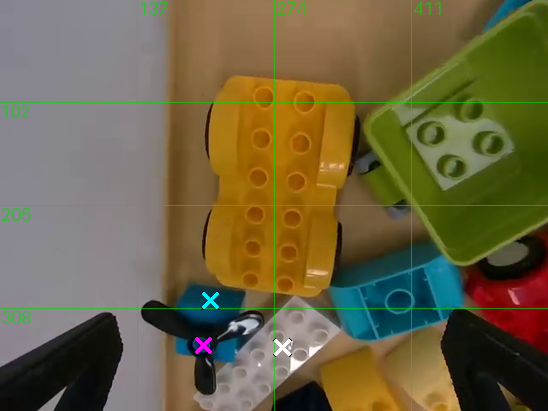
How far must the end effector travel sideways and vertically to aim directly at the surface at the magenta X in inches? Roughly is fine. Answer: 2 inches left / 3 inches down.
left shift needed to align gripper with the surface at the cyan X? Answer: Yes.
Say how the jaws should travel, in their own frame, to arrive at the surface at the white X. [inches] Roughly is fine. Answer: 0 inches left / 3 inches down / 2 inches forward.
